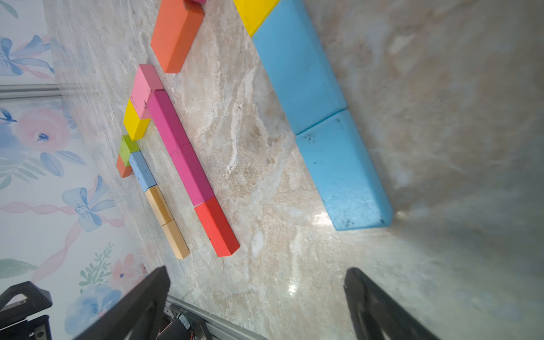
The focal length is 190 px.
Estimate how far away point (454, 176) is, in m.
0.084
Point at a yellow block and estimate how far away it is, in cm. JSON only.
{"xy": [135, 124], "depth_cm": 25.9}
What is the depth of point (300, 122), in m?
0.108
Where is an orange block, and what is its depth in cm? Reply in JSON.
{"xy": [180, 18], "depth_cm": 14.1}
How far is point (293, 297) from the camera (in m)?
0.180
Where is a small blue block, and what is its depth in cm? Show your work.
Location: (136, 161)
Edge pixels: (132, 152), (149, 187)
Span in pixels = √((149 − 132)² + (187 − 152)²) = 39 px
Actual span ≈ 6.0 cm
Depth = focal length × actual span / span in pixels = 190 × 6.0 / 39 = 29.2 cm
